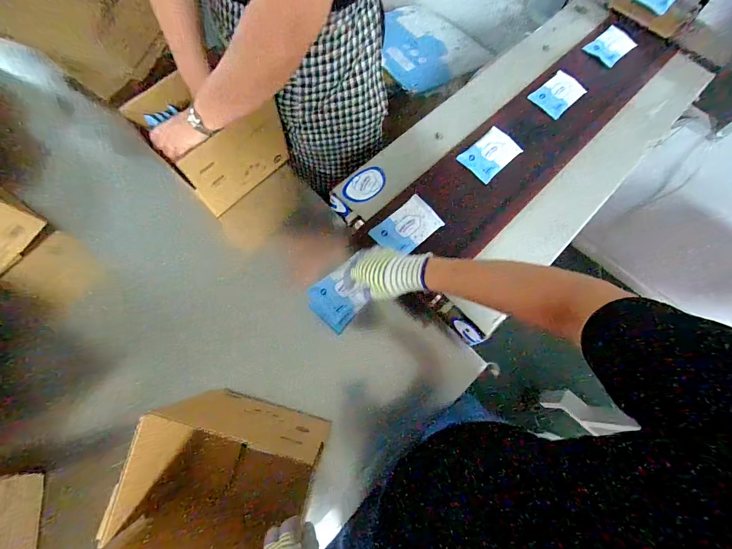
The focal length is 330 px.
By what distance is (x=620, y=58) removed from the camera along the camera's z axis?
3.358ft

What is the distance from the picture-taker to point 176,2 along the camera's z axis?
576 millimetres

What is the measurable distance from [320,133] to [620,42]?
1.092 meters

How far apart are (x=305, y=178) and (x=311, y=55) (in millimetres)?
296

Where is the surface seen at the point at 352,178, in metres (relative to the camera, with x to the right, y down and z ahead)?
(-0.030, -0.212, 0.737)

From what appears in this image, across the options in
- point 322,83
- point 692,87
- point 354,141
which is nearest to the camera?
point 322,83

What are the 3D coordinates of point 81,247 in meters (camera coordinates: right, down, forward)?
(-0.724, -0.068, 0.847)

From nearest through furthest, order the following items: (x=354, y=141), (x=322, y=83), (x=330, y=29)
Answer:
(x=330, y=29)
(x=322, y=83)
(x=354, y=141)

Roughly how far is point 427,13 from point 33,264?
1.676m

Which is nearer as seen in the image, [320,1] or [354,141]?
[320,1]

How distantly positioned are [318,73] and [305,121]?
0.111m

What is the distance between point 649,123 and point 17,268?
75.24 inches

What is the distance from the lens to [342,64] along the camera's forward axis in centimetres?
62.9

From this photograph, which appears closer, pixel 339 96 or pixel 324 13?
pixel 324 13

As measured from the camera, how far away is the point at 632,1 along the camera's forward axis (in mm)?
1142

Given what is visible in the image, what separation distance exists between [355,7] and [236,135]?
0.311 meters

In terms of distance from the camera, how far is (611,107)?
0.974 meters

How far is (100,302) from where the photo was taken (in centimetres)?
88.9

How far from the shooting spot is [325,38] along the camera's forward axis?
0.584 metres

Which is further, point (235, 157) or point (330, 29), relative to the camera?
point (235, 157)

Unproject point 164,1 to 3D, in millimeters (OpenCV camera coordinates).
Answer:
(-345, -466, 568)

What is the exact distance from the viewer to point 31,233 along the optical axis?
744 millimetres

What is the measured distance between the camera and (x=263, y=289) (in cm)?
95.8
